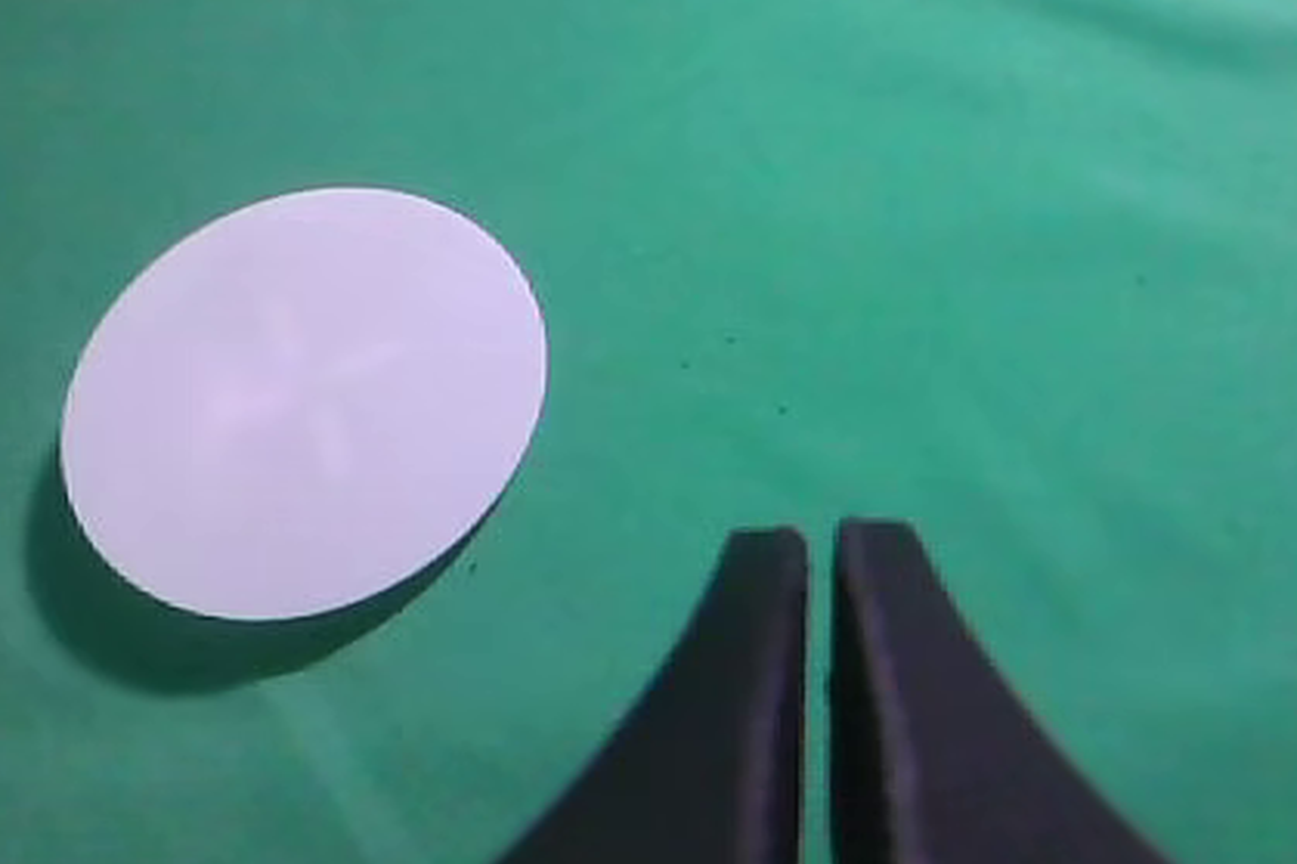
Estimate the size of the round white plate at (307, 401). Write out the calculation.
Actual size ≈ 12.0 cm
Edges: (77, 516), (531, 289)
Size in pixels = √((531 − 77)² + (516 − 289)²) = 508 px
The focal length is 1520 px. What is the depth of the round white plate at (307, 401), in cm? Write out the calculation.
Depth = focal length × actual size ÷ size in pixels = 1520 × 12.0 ÷ 508 = 35.9 cm
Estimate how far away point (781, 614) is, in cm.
10.0
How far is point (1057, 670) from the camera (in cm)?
31.9
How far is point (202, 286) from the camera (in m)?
0.399
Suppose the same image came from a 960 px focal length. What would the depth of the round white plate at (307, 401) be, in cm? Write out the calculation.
Depth = focal length × actual size ÷ size in pixels = 960 × 12.0 ÷ 508 = 22.7 cm
